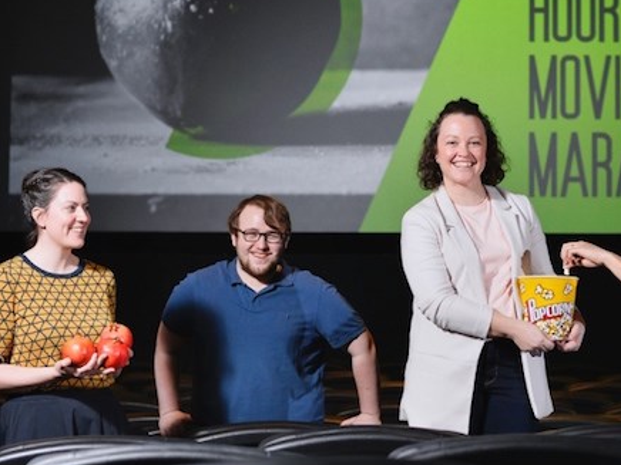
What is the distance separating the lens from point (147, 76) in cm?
835

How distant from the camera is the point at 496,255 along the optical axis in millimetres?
3953

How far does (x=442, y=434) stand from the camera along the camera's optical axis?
8.42ft

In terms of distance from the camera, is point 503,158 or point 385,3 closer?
point 503,158

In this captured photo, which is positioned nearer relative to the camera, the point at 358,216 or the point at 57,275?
the point at 57,275

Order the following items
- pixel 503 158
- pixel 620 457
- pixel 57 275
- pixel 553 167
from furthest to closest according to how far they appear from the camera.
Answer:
pixel 553 167, pixel 503 158, pixel 57 275, pixel 620 457

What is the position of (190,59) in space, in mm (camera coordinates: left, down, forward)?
(695, -1004, 8335)

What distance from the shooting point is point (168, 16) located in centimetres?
838

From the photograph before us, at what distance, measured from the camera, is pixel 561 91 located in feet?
26.5

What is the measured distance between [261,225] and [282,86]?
14.3 ft

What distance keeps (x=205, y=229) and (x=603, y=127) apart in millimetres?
2333

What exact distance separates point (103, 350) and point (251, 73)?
16.5 ft

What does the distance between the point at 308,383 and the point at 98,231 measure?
14.7 feet

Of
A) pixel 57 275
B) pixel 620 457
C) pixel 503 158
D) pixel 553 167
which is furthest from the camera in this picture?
pixel 553 167

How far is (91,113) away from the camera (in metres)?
8.29

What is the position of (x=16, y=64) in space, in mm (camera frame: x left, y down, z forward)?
(1688, -966, 8339)

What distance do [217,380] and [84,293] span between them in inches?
22.3

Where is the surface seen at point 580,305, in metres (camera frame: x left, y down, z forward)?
(-1.61, 0.43, 8.52)

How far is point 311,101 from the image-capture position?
8225mm

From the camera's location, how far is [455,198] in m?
4.03

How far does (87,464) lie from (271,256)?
7.16 feet

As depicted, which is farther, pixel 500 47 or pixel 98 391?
pixel 500 47

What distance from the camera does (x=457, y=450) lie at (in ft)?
6.57
